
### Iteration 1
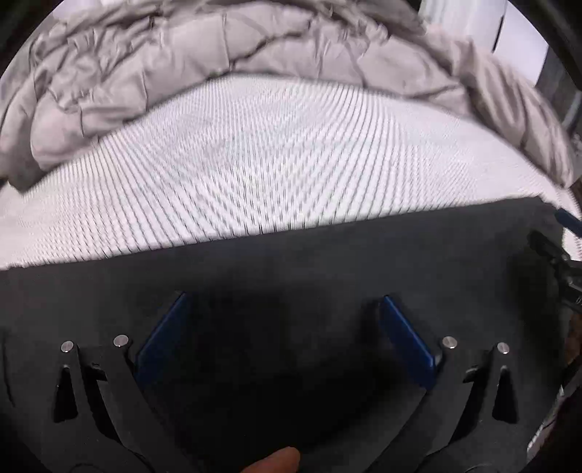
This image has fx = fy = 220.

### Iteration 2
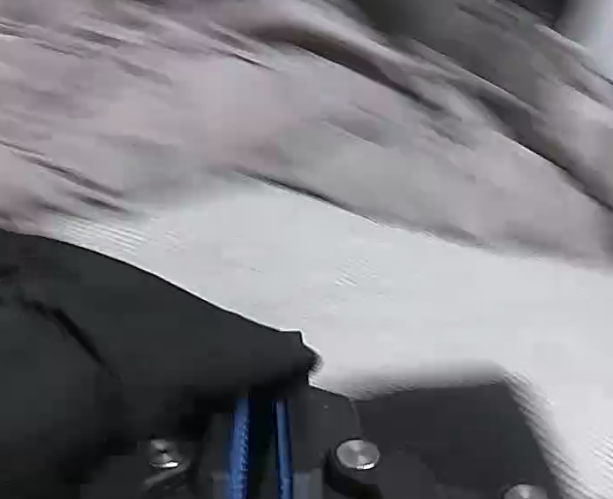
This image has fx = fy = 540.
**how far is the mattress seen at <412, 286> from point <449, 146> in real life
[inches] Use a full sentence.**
Between point <449, 146> and the mattress seen at <412, 286>, the distance is 8.9 inches.

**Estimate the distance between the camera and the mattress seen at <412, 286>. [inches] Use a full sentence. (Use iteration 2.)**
The mattress seen at <412, 286> appears at a camera distance of 21.4 inches.

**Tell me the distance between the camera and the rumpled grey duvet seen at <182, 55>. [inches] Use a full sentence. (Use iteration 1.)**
Relative to the camera, the rumpled grey duvet seen at <182, 55> sits at a depth of 10.0 inches.

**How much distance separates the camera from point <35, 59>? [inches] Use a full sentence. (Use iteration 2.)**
From where the picture was taken, point <35, 59> is about 20.9 inches away.

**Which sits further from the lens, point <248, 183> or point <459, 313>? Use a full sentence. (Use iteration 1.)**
Of point <459, 313> and point <248, 183>, the one sitting further away is point <248, 183>.

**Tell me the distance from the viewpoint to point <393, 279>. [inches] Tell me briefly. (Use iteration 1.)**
The camera's distance to point <393, 279> comes out to 4.2 inches.

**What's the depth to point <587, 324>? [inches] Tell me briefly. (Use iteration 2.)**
Point <587, 324> is at a depth of 21.7 inches.

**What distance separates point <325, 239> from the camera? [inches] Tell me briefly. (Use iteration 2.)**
The camera's distance to point <325, 239> comes out to 23.0 inches.

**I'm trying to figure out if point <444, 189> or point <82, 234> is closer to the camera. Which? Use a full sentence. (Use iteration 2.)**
Between point <82, 234> and point <444, 189>, the nearer to the camera turns out to be point <82, 234>.

